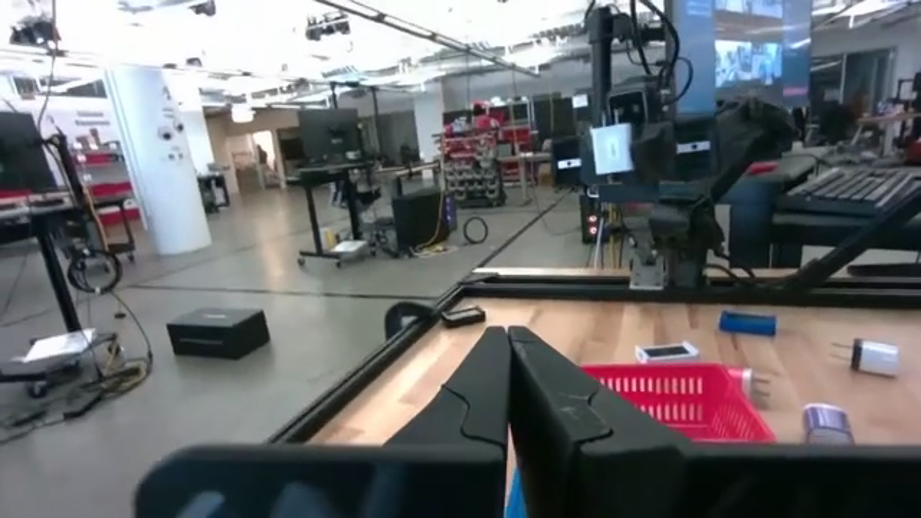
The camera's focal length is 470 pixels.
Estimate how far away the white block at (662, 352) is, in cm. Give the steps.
Physical span ≈ 6.7 cm
Endpoints: (635, 354), (698, 351)
Span in pixels = √((698 − 635)² + (354 − 351)²) = 63 px
Depth = focal length × physical span / span in pixels = 470 × 6.7 / 63 = 50.0 cm
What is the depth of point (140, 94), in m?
4.605
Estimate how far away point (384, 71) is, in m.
5.160
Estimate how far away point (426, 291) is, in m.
3.403
